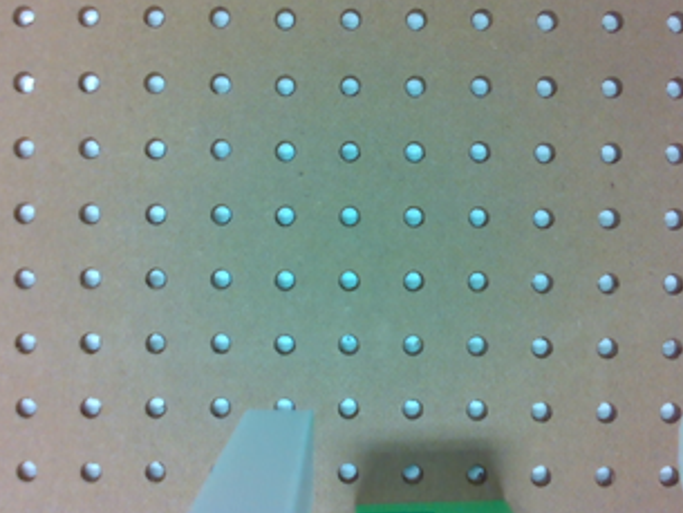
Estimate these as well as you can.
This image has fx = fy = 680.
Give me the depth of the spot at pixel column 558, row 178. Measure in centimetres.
26.9
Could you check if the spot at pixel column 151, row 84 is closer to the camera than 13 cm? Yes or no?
no
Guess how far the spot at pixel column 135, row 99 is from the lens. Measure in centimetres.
27.1
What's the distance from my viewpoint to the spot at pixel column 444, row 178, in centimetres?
27.0
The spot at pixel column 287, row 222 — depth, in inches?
10.7
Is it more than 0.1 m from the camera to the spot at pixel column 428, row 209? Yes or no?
yes
